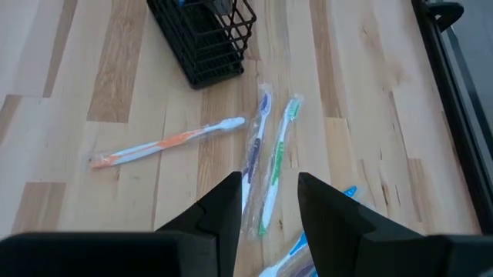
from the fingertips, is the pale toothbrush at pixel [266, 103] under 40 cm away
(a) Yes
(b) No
(a)

